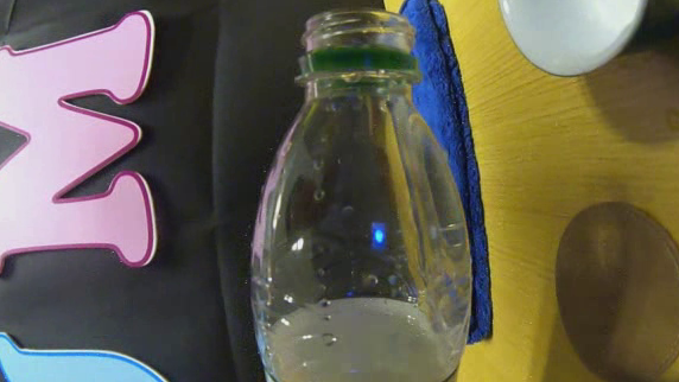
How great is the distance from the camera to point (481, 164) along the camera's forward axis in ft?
0.79

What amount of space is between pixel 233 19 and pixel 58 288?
432 millimetres

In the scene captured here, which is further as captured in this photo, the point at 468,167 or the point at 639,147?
the point at 468,167

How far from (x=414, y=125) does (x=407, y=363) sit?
6.3 centimetres

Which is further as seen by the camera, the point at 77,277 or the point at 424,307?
the point at 77,277

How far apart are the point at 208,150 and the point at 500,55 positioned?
0.32m

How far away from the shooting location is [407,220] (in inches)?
3.22

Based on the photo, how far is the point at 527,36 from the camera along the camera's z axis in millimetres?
97

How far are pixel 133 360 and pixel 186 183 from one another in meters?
0.24

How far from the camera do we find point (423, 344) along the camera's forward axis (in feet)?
0.27

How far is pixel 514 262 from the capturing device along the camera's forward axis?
205mm

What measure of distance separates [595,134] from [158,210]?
40.5 centimetres

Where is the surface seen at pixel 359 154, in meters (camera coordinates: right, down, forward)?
(0.004, -0.009, 0.083)

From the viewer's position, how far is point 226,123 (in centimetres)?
42.1

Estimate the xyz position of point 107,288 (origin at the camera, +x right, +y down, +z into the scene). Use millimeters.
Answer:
(-267, 120, 369)

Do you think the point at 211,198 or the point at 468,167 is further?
the point at 211,198

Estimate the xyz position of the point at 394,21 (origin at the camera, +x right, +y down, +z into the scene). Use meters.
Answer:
(0.013, -0.049, 0.088)

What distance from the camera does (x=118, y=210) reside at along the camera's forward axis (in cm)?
38.0

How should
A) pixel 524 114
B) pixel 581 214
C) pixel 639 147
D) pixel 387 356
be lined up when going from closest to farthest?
pixel 387 356 < pixel 639 147 < pixel 581 214 < pixel 524 114

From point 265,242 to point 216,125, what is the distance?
0.37 m

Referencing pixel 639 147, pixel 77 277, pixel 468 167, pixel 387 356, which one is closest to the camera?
pixel 387 356

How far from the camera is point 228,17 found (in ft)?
1.43

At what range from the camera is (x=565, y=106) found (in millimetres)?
142
